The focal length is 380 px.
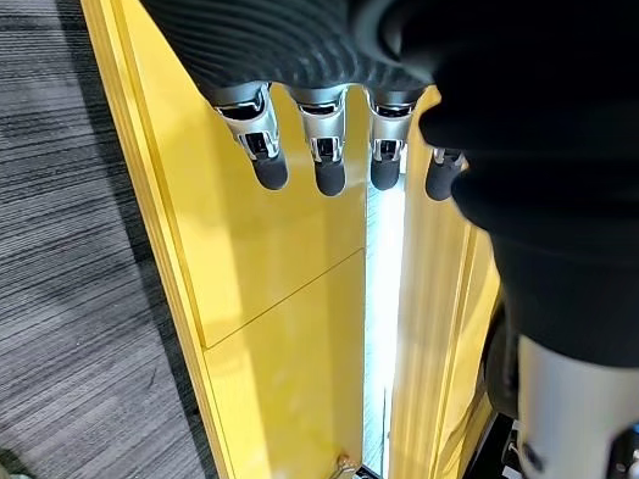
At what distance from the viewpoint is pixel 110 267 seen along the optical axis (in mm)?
611

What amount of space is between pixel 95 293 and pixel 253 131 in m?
0.570

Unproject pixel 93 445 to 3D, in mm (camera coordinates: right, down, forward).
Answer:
(-366, 336, 628)

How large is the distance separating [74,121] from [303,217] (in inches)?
13.47

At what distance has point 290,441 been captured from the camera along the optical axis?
77.3 centimetres

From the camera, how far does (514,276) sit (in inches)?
2.46

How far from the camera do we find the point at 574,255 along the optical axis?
5.2cm

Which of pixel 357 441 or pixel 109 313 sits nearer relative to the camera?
pixel 109 313

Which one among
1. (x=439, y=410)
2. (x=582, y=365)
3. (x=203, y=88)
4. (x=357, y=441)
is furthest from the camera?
(x=357, y=441)

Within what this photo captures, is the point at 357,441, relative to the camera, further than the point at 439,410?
Yes

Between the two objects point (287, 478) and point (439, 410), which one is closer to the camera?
point (439, 410)

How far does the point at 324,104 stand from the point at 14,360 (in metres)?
0.612

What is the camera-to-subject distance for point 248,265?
58.5 centimetres

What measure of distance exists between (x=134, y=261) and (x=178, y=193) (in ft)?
0.740

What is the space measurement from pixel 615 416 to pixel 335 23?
3.24 inches

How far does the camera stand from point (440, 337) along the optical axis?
0.250 metres

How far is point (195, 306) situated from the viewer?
524mm

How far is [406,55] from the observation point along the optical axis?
0.062m

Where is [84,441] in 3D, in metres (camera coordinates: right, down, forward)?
(-0.373, 0.324, 0.618)

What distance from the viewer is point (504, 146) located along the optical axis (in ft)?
0.176

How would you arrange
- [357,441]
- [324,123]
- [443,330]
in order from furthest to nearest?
[357,441], [443,330], [324,123]

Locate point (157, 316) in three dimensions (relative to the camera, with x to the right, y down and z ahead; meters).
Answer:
(-0.279, 0.135, 0.679)

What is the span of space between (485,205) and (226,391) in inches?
24.00
